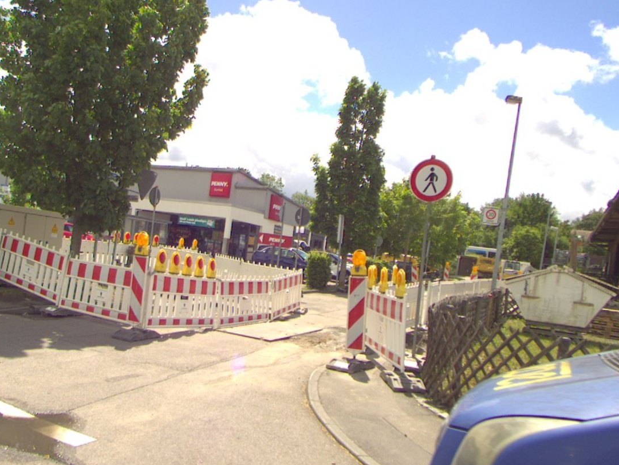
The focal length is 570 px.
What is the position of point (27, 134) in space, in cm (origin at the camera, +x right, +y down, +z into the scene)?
(-542, -184, 1037)

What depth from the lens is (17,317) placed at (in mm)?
9181

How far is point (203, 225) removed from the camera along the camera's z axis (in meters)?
43.0

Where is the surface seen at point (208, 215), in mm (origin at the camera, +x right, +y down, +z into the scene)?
(-7742, -1240, 42631)

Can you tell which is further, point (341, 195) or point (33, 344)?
point (341, 195)

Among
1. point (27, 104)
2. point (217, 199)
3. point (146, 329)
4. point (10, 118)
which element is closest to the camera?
point (146, 329)

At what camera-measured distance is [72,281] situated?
12003 mm

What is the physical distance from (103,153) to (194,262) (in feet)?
22.5

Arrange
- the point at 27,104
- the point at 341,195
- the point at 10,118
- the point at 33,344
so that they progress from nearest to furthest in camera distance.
the point at 33,344 → the point at 27,104 → the point at 10,118 → the point at 341,195

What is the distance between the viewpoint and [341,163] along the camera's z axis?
26376 mm

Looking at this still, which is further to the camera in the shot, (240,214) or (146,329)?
(240,214)

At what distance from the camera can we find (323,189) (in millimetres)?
26309

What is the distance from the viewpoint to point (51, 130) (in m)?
10.2

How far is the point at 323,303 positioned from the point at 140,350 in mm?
10837

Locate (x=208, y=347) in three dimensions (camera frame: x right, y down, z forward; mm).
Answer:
(-1606, 1745, 8727)

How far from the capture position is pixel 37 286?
11905 millimetres

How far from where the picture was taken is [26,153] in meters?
12.4

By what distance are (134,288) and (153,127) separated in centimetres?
381

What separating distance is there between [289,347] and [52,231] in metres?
8.47

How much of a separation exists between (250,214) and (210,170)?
7.06 m

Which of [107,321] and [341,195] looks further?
[341,195]

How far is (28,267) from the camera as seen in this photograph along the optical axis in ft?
45.7

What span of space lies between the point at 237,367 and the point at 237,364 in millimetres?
229
